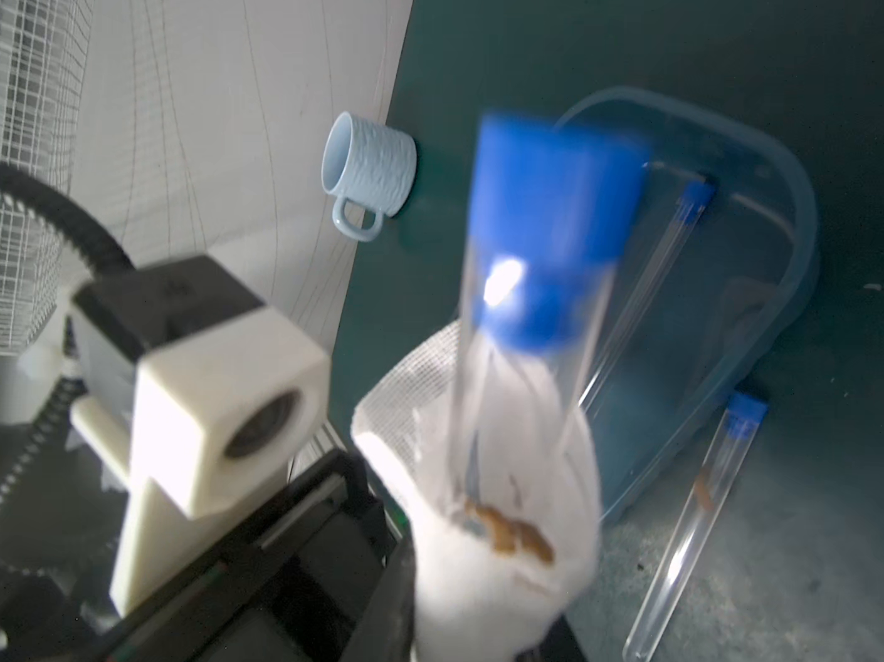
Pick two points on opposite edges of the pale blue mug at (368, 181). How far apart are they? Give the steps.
Actual size: about 11.1 cm
Opposite edges: (321, 165), (407, 195)
Size in the image = sqrt((407 - 321)^2 + (195 - 165)^2) = 91 px
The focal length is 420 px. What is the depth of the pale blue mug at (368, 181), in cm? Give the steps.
Distance from the camera = focal length * actual size / size in the image = 420 * 11.1 / 91 = 51.2 cm
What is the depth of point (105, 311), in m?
0.086
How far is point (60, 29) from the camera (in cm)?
42.3
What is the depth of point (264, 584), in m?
0.097
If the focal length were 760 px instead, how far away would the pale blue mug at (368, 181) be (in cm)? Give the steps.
Distance from the camera = focal length * actual size / size in the image = 760 * 11.1 / 91 = 92.7 cm
